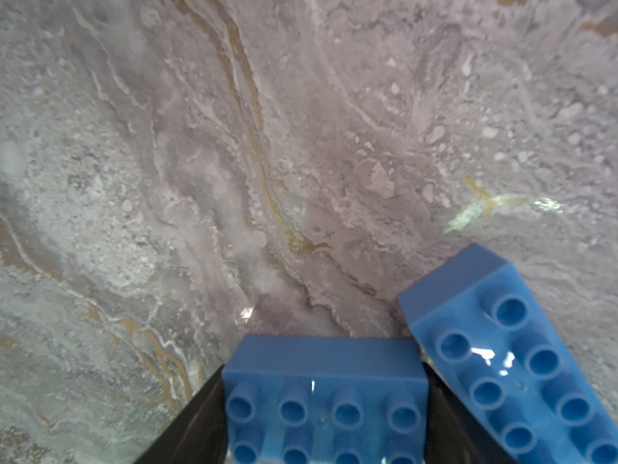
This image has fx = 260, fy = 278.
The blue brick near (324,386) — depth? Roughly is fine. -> 0.08 metres.
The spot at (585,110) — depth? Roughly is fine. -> 0.07 metres.
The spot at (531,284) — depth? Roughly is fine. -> 0.08 metres.
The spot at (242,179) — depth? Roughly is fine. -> 0.09 metres.
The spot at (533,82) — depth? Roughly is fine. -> 0.07 metres.
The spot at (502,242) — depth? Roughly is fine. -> 0.08 metres.
